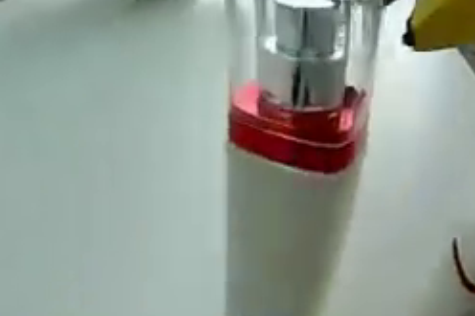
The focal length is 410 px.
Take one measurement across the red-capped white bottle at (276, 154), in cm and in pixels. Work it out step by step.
Actual size ≈ 4.0 cm
Edge pixels: (226, 154), (362, 154)
Size in pixels = 362 − 226 = 136 px
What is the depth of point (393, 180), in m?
0.28
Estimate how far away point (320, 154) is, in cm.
10.3
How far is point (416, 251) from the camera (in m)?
0.22
